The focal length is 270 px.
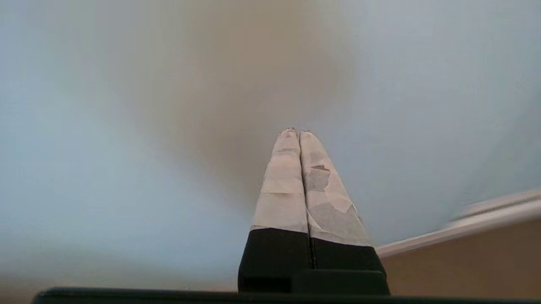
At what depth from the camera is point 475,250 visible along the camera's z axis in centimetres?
77.9

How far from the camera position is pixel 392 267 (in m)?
0.80

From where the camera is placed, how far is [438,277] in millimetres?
763

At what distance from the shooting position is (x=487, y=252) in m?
0.77

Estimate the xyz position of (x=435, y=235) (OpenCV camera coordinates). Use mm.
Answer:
(407, 205, 675)

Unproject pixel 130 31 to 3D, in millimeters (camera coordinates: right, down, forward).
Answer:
(-106, -92, 202)

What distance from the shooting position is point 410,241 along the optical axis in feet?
2.23

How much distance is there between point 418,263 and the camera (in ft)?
2.60

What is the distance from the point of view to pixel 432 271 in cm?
77.4

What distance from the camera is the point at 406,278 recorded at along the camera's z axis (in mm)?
779

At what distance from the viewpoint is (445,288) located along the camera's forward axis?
2.444ft
